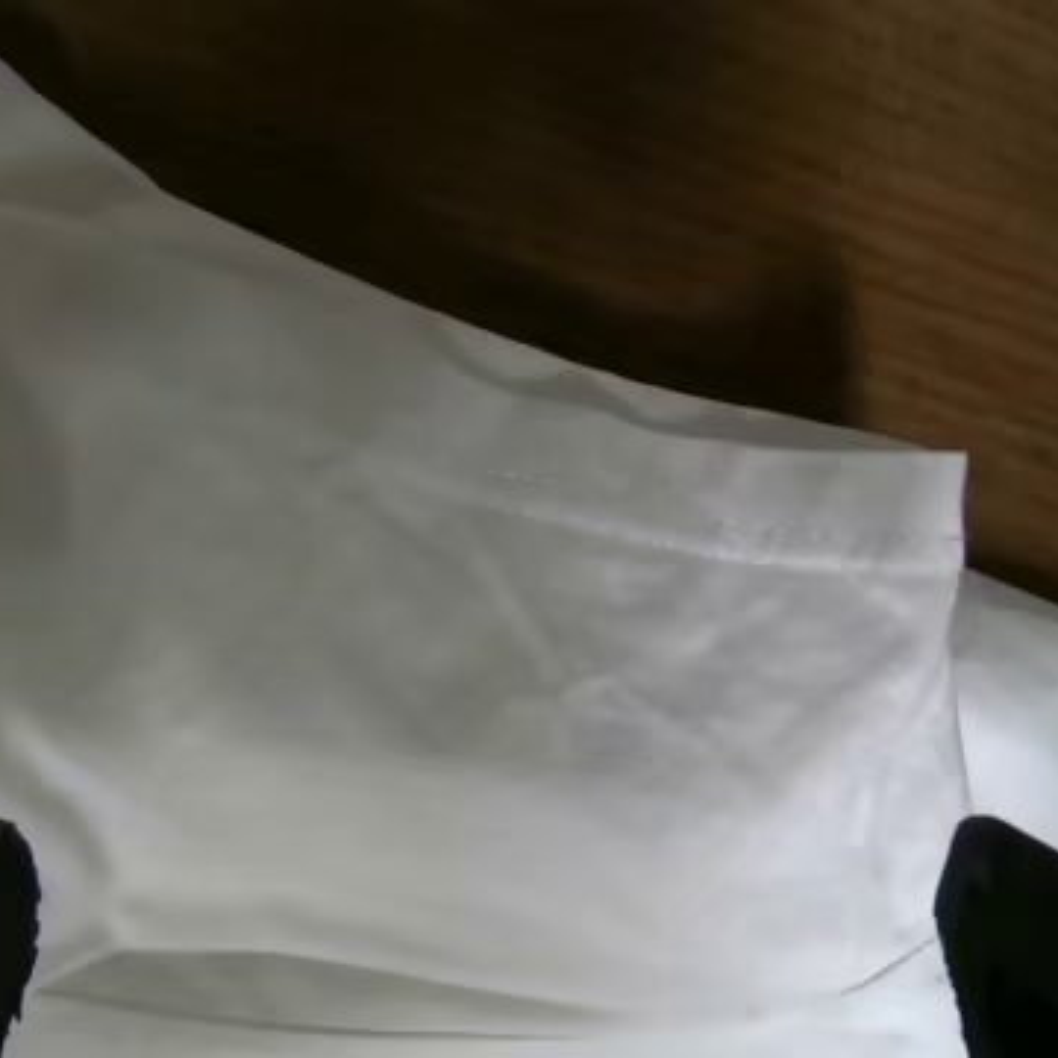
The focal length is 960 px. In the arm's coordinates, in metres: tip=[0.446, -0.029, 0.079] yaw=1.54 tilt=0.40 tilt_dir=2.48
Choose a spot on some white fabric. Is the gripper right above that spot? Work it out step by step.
White fabric: at (442, 674)
Where the gripper would land: (362, 670)
Error right in the picture ≈ 0.014 m
Error up in the picture ≈ -0.001 m
Picture right, in the arm's axes = (cos(yaw), sin(yaw)) = (cos(1.54), sin(1.54)) = (0.031, 1.000)
Picture up, in the arm's axes = (-sin(yaw), cos(yaw)) = (-1.000, 0.031)
Move = error right × picture right + error up × picture up = 0.014 × (0.031, 1.000) + (-0.001) × (-1.000, 0.031) = (0.001, 0.014) m
New position = tip + move = (0.446, -0.029) + (0.001, 0.014) = (0.447, -0.015) m
Distance to move = √(0.001² + 0.014²) = 0.014 m
Lined up (within 0.02 m)? 0.014 < 0.02, so yes
